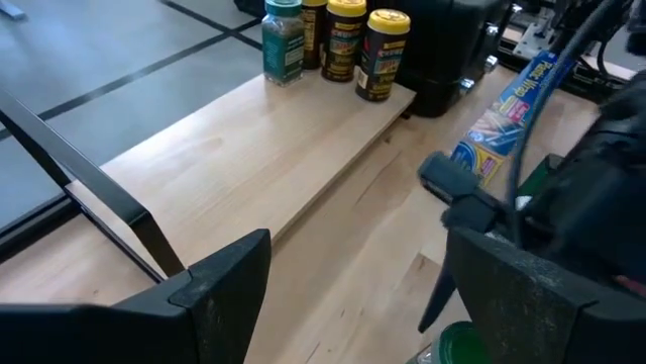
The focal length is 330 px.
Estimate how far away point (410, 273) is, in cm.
34.5
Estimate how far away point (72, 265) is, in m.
0.318
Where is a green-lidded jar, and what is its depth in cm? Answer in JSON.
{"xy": [284, 28], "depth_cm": 40.4}
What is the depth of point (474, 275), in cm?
8.8
